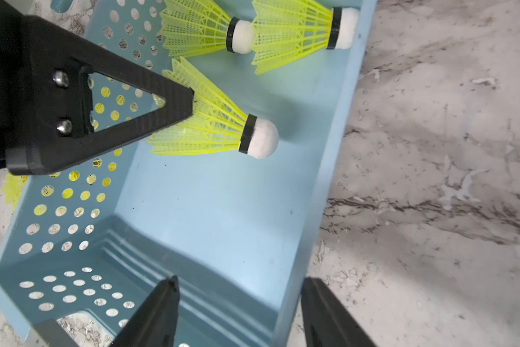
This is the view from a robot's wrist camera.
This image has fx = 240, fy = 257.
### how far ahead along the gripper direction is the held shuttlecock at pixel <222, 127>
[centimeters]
Around 8.2 cm to go.

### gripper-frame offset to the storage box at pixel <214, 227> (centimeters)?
Move the gripper 1.7 cm left, 5.1 cm down and 9.5 cm forward.

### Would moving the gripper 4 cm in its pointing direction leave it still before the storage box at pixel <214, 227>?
yes

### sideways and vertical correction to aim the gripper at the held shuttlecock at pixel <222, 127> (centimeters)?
Move 0.8 cm left and 3.6 cm up.

